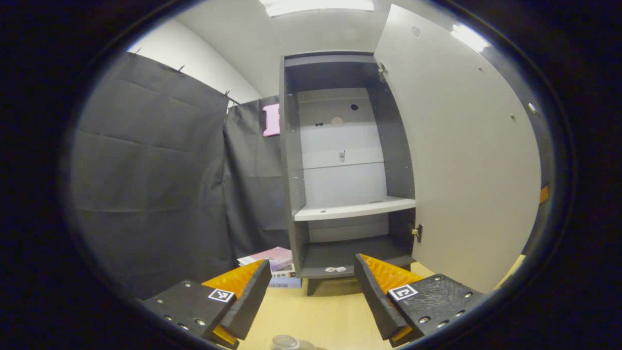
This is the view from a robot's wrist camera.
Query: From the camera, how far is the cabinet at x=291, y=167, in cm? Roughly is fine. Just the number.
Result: 47
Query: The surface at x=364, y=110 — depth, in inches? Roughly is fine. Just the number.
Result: 29
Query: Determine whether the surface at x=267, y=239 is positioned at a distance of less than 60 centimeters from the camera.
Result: No.
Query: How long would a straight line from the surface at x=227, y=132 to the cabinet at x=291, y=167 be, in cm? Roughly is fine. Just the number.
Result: 102
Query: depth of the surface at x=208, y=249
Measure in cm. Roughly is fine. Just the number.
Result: 80
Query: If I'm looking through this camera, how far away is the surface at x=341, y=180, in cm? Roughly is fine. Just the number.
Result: 72
